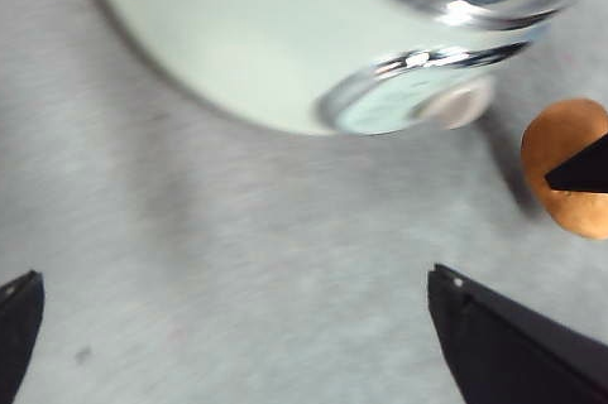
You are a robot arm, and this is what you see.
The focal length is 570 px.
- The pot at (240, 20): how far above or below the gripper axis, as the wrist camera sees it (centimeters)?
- up 4.7 cm
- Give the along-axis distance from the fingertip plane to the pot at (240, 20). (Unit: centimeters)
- 12.7 cm
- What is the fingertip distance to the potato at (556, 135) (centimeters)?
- 30.1 cm
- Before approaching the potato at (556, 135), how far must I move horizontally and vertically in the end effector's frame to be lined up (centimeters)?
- right 19.7 cm and down 3.2 cm
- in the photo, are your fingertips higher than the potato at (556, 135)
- no
